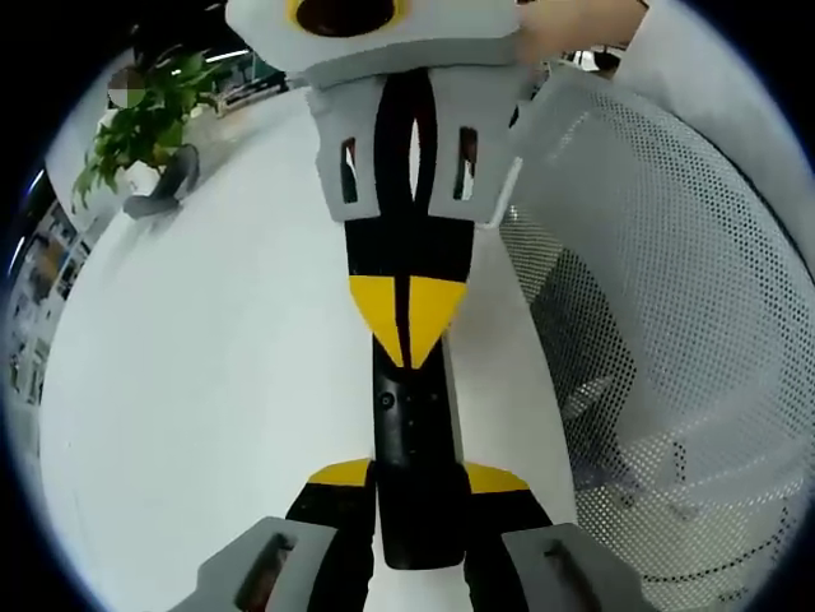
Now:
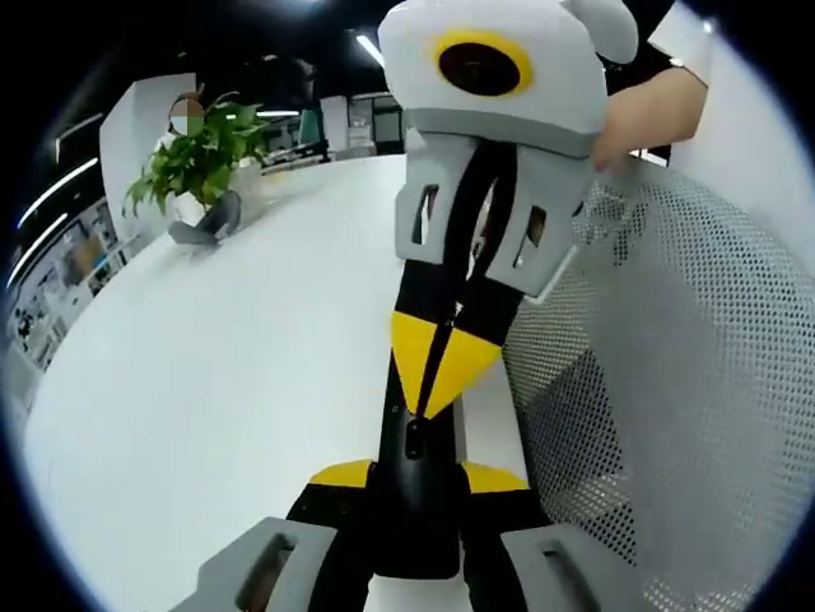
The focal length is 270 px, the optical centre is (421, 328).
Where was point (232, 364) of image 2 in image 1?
[226, 353]
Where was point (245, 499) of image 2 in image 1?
hidden
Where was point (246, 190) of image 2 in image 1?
[202, 139]
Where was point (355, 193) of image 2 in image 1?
hidden
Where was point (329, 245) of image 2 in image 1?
[307, 183]
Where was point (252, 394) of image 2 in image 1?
[260, 388]
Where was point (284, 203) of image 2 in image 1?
[246, 143]
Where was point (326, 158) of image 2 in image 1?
[284, 88]
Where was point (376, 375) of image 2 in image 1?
hidden
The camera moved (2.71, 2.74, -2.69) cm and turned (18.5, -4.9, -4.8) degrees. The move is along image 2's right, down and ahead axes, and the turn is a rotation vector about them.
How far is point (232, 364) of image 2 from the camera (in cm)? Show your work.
In image 1: (226, 353)
Lens distortion: too large to triangulate
Depth by eye ≈ 18.1 cm
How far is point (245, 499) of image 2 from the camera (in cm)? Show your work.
In image 1: hidden, so can't triangulate
Depth by eye ≈ 10.5 cm
